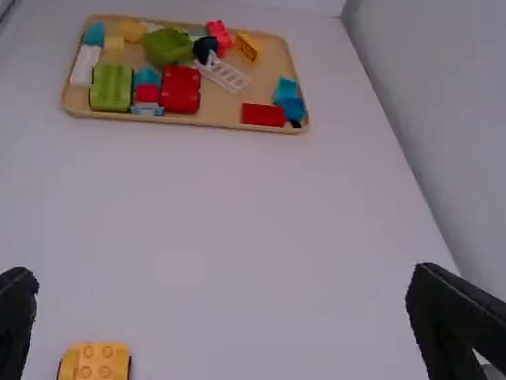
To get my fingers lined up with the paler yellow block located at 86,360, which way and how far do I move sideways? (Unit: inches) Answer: Left by 4.6 inches
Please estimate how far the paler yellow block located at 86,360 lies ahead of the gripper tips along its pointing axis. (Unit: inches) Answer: 5.8 inches
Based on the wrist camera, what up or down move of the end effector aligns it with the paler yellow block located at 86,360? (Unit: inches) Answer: Down by 9.4 inches
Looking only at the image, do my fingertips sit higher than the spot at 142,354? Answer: Yes
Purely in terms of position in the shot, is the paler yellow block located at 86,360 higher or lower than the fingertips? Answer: Lower
